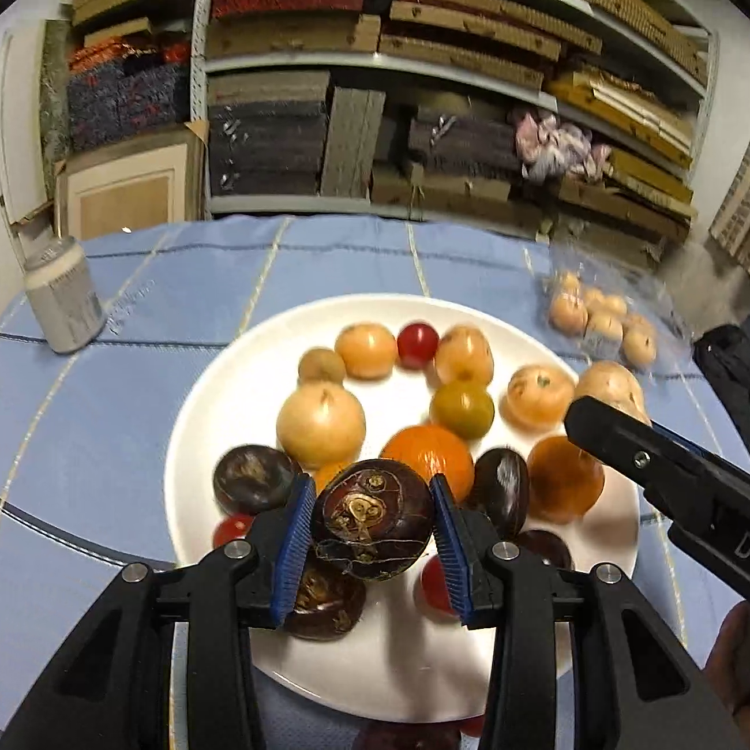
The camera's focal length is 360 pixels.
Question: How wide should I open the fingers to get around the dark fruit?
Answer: 38 millimetres

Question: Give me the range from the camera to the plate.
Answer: 173 millimetres

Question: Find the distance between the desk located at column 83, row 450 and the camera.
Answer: 174 millimetres

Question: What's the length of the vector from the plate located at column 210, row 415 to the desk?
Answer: 108 millimetres

